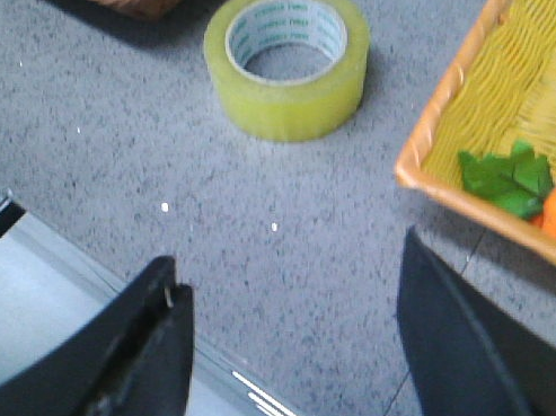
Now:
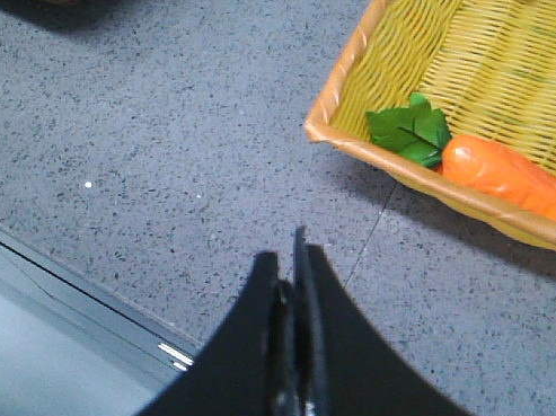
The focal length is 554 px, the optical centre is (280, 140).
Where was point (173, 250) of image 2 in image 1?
[247, 283]
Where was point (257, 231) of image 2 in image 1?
[334, 269]
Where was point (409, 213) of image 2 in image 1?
[501, 261]
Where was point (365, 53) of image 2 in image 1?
[462, 89]
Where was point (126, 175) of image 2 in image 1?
[203, 199]
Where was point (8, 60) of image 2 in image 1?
[90, 74]
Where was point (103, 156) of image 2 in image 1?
[180, 178]
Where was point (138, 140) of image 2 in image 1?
[215, 163]
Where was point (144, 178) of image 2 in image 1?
[220, 204]
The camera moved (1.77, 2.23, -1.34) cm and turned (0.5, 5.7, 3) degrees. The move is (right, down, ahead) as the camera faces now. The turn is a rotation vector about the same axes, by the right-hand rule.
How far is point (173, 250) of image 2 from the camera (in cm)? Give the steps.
In image 1: (247, 283)
Lens distortion: small
With the camera's turn undone = (247, 283) rotated by (-0.5, -5.7, -3) degrees = (199, 293)
Parallax in y = 293 - 250 = 43 px
Pixels from centre = 293 - 140 = 153 px
Depth = (focal length * move down - pixels from centre * move ahead) / parallax = (554 * 2.23 - 153 * (-1.34)) / 43 = (1235.42 - (-205.02)) / 43 = 1440.44 / 43 = 33.5 cm
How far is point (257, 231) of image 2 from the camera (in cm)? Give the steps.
In image 1: (334, 269)
Lens distortion: small
With the camera's turn undone = (334, 269) rotated by (-0.5, -5.7, -3) degrees = (286, 272)
Parallax in y = 272 - 231 = 41 px
Pixels from centre = 272 - 140 = 132 px
Depth = (focal length * move down - pixels from centre * move ahead) / parallax = (554 * 2.23 - 132 * (-1.34)) / 41 = (1235.42 - (-176.88)) / 41 = 1412.3 / 41 = 34.4 cm
